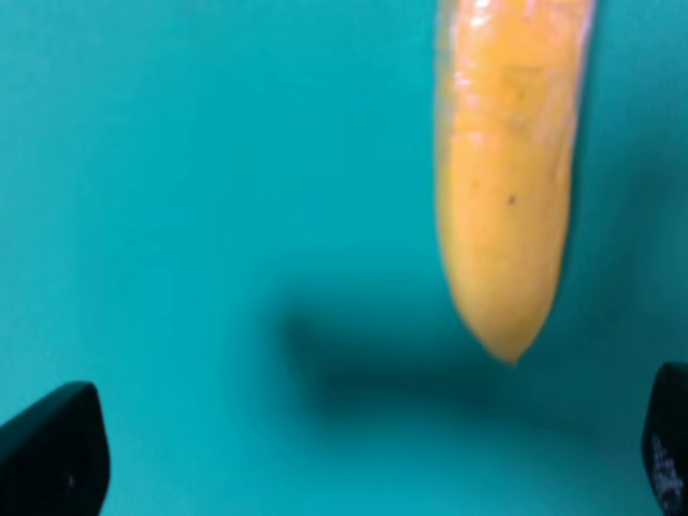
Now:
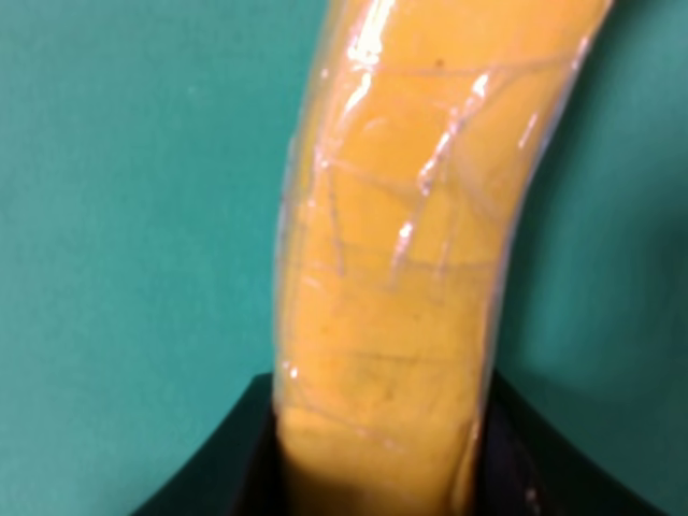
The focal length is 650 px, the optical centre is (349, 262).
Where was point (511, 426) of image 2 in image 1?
on the gripper
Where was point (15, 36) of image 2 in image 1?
out of view
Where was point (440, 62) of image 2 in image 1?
out of view
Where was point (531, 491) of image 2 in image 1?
on the gripper
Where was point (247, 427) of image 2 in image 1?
on the gripper
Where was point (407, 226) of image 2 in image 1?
out of view
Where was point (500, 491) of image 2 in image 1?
on the gripper
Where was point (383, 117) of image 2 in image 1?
out of view
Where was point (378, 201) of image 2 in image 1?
out of view
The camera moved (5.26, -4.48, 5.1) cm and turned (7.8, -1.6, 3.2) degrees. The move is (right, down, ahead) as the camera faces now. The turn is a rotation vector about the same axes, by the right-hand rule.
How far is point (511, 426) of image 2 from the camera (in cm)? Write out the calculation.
Match in image 1: it moves with the camera, so can't triangulate
Estimated depth ≈ 9.8 cm
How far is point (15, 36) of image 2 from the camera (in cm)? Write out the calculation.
Match in image 1: out of view, so can't triangulate
Estimated depth ≈ 11.2 cm
